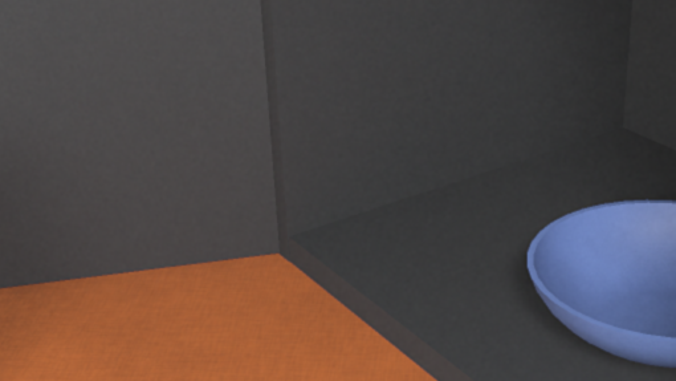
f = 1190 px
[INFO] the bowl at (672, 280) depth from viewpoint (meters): 0.599
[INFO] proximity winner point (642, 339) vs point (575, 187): point (642, 339)
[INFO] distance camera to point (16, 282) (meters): 0.658
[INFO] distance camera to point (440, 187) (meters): 0.716
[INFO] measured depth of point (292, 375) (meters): 0.576
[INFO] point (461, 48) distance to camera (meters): 0.687
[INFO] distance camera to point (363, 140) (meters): 0.673
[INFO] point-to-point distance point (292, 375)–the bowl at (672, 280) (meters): 0.196
